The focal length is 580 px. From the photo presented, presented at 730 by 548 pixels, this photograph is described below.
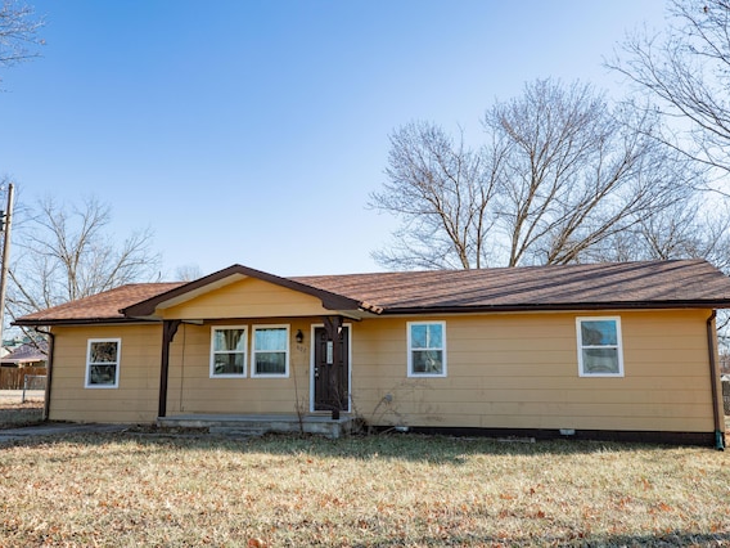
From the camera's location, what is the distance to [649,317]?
417 inches

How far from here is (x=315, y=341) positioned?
12510 mm

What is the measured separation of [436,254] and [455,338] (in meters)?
13.9

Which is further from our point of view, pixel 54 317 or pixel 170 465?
pixel 54 317

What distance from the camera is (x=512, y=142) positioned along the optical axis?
23207 mm

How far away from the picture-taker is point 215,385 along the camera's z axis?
12937 mm

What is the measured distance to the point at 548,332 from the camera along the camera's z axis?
1106 centimetres

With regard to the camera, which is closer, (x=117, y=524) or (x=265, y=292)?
(x=117, y=524)

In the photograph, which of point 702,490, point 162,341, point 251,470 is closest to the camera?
point 702,490

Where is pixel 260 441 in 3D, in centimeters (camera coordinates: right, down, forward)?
(-184, 294, 1016)

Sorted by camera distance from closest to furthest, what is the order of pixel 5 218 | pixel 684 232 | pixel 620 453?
pixel 620 453 → pixel 5 218 → pixel 684 232

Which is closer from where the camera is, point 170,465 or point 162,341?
point 170,465

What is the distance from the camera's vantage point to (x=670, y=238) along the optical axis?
2297 centimetres

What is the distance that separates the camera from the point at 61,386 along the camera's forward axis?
13913 mm

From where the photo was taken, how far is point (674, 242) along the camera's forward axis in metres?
23.1

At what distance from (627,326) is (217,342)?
8.62m

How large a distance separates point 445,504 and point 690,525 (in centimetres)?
209

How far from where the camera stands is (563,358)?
35.8ft

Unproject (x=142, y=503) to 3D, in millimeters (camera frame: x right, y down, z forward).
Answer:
(-2151, 2214, 5605)

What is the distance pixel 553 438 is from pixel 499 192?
14.7 meters

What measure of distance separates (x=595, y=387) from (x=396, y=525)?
23.4 feet

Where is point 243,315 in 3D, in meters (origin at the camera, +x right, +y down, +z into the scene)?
(-2.44, 0.84, 11.66)

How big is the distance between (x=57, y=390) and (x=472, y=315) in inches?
394
